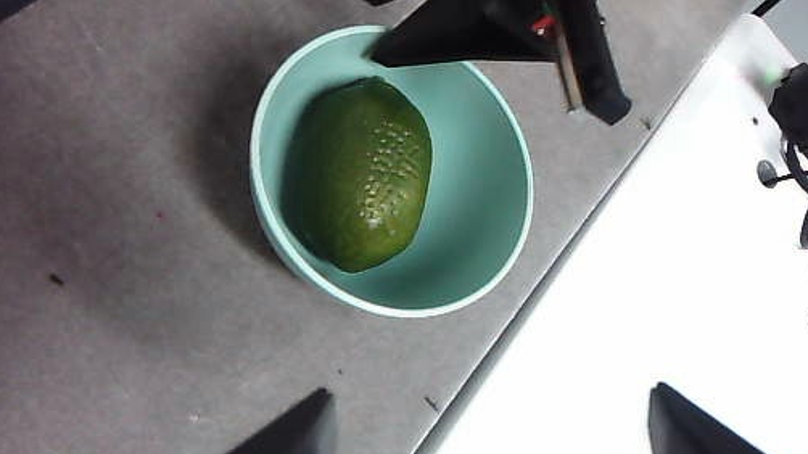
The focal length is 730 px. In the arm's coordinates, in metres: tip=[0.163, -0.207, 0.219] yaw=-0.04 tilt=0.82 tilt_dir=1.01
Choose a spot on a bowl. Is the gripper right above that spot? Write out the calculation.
Bowl: pixel (470, 237)
Where the gripper would land: (263, 450)
Offset right in the image ~ 0.074 m
Offset up in the image ~ 0.090 m
Image right, in the arm's axes = (cos(yaw), sin(yaw)) = (cos(-0.04), sin(-0.04)) = (0.999, -0.040)
Image up, in the arm's axes = (-sin(yaw), cos(yaw)) = (0.040, 0.999)
Move = offset right * image right + offset up * image up = 0.074 * (0.999, -0.040) + 0.090 * (0.040, 0.999) = (0.078, 0.087) m
New position = tip + move = (0.163, -0.207) + (0.078, 0.087) = (0.241, -0.120) m
Distance to move = sqrt(0.078**2 + 0.087**2) = 0.117 m
Lined up (within 0.02 m)? 0.117 >= 0.02, so no
